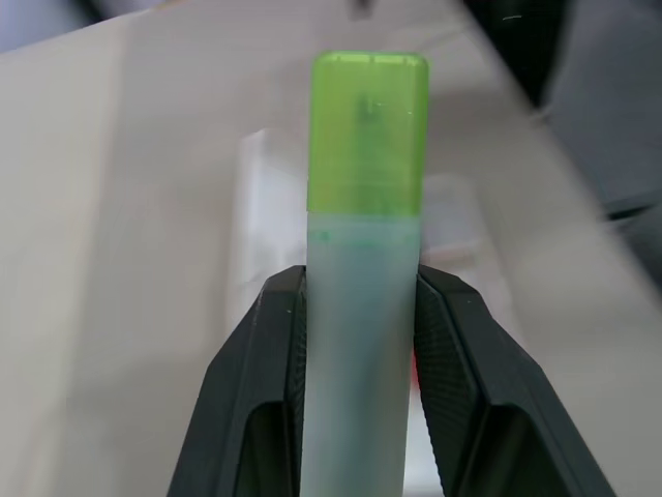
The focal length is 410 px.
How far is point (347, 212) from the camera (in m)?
0.09
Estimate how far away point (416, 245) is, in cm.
9.0
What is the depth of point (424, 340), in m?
0.09
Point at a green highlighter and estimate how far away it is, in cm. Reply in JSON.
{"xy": [368, 109], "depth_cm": 8.6}
